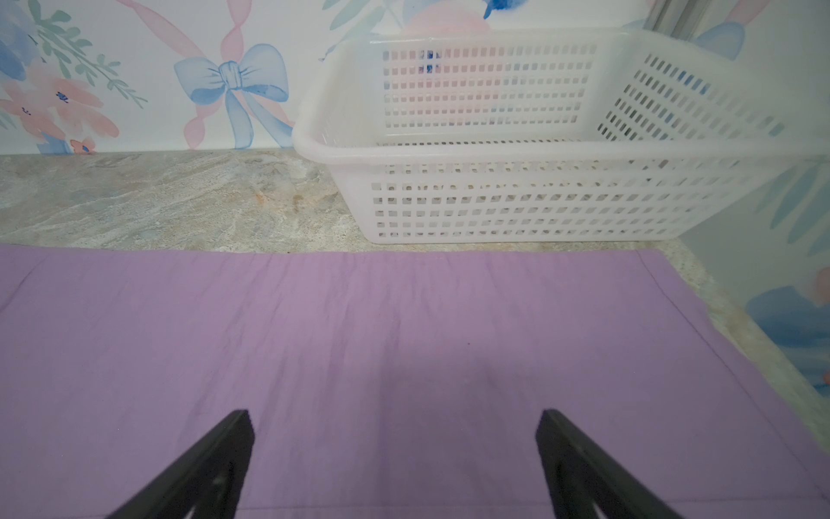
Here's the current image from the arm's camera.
**Okay, so there's the white perforated basket at [566, 121]. Is the lilac fabric at [396, 364] closer to the camera than that, or farther?**
closer

**Which side is the white perforated basket at [566, 121] on compared to the lilac fabric at [396, 364] in the image, right or left?**
right

**With respect to the picture, does the lilac fabric at [396, 364] head down or up to reach the white perforated basket at [566, 121]?**
up

